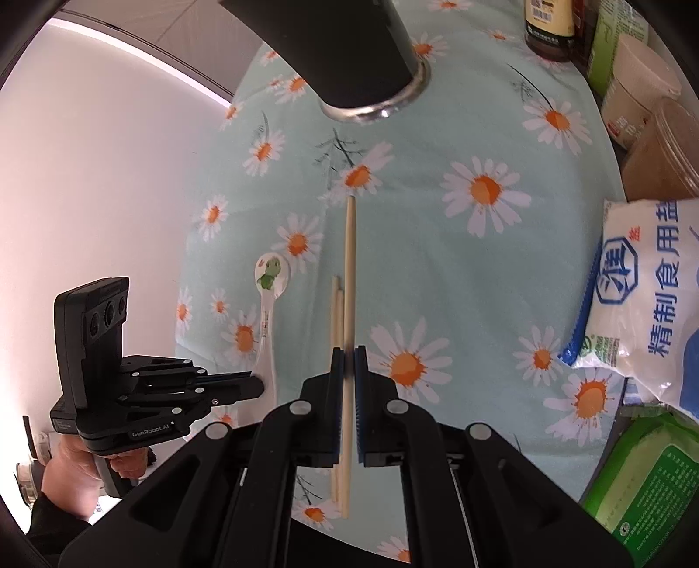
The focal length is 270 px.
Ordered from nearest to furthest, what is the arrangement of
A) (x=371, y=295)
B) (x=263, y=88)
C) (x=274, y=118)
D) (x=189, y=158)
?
(x=371, y=295) < (x=274, y=118) < (x=263, y=88) < (x=189, y=158)

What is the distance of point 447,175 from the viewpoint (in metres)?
0.17

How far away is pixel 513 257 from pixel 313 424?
0.15 meters

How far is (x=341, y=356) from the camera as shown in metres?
0.11

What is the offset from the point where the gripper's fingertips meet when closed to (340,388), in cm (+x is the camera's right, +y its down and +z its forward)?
(-0.3, -0.2, -3.8)

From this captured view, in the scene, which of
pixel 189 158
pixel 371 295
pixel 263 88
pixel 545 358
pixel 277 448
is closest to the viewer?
pixel 277 448

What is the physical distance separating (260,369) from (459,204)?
0.19 m

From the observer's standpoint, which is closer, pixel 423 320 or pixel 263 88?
pixel 423 320

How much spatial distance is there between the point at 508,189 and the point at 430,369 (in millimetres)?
133

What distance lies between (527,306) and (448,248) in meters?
0.07

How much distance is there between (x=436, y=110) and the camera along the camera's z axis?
0.18 metres

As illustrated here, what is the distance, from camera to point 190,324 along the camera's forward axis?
0.965 feet

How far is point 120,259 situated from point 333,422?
1443 mm

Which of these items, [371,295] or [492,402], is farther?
[371,295]

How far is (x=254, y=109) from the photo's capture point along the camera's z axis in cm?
29.0

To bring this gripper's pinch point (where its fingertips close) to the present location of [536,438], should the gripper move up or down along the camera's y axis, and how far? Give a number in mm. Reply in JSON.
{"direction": "down", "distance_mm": 60}

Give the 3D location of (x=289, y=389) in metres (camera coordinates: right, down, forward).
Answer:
(-0.048, 0.084, 0.213)

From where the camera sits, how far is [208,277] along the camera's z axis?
0.929 ft

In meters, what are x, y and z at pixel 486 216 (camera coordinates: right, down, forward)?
(0.092, -0.049, 0.155)

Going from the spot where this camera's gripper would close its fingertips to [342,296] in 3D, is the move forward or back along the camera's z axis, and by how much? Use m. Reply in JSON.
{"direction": "forward", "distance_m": 0.068}

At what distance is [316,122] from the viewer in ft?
0.77

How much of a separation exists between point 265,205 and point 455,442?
0.25 meters

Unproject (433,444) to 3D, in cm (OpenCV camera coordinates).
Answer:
(2.4, 4.2, 6.2)

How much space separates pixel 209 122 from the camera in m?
1.23

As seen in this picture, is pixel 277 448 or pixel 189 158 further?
pixel 189 158

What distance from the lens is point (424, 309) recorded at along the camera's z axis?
0.17 meters

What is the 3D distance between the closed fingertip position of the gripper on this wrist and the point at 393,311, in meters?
0.06
